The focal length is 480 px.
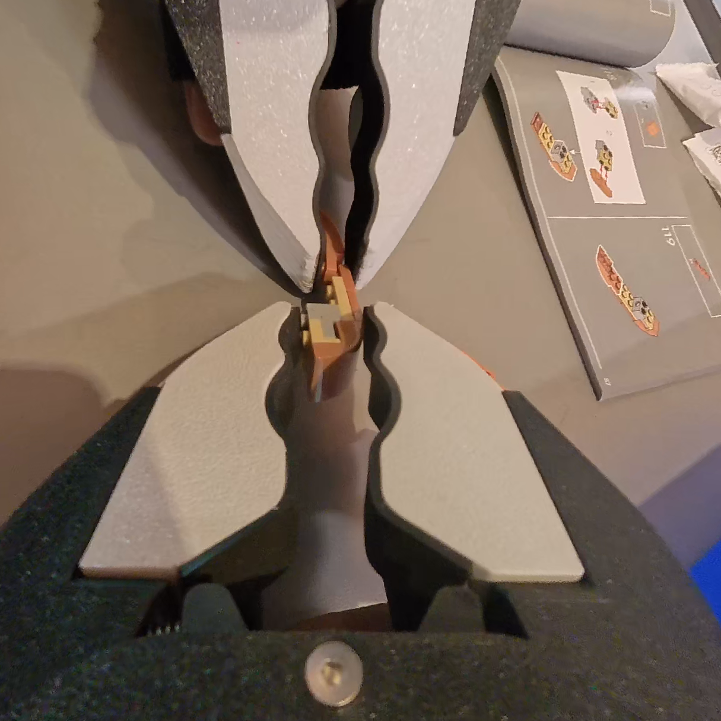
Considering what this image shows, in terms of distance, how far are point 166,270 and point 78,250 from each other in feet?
0.083

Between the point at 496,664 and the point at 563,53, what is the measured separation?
0.313 meters

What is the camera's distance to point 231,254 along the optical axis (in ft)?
0.520

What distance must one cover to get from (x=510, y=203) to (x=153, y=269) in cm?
16.4

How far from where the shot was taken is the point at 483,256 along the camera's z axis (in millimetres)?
209

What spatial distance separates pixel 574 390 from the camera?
0.688 feet

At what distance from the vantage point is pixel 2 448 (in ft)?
0.384

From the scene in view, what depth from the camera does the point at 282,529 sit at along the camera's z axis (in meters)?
0.072

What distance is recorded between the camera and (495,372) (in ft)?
0.636

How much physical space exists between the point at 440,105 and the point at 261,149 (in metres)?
0.051

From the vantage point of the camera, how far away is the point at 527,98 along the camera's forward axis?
23.9 centimetres

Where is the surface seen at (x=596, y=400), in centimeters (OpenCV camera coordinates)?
(10.1, 1.6, 21.4)

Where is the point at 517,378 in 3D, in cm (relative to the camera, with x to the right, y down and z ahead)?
(6.2, 0.6, 19.8)

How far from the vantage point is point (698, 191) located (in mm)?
304

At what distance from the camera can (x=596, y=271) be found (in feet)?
0.772

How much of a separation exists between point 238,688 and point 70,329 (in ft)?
0.381

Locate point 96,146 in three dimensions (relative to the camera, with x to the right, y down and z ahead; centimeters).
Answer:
(-8.6, -7.1, 14.8)
